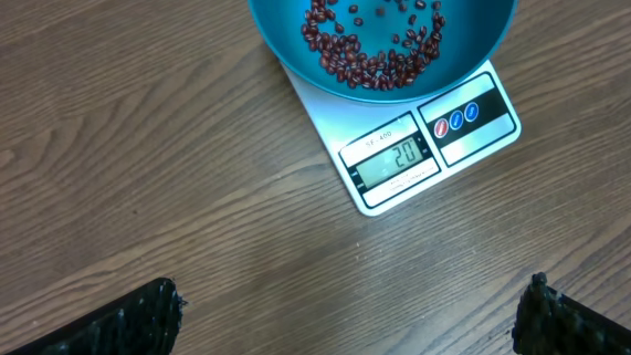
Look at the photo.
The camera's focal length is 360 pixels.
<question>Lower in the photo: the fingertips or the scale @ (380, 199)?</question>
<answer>The fingertips are lower in the photo.</answer>
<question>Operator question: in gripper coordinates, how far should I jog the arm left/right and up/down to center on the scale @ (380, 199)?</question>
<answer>The gripper should go 2.1 cm to the right and 7.4 cm down.</answer>
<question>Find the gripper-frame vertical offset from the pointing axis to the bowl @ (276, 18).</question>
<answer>The up/down move of the end effector in its own frame that lines it up with the bowl @ (276, 18) is 6.0 cm up.</answer>
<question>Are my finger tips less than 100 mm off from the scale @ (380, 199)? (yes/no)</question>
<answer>No</answer>
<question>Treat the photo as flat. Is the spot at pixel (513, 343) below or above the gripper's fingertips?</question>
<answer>The spot at pixel (513, 343) appears below the gripper's fingertips in the photo.</answer>
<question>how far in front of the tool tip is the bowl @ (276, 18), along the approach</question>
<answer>Something like 20.0 cm.</answer>
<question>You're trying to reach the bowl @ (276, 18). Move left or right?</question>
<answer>Left, I think.</answer>
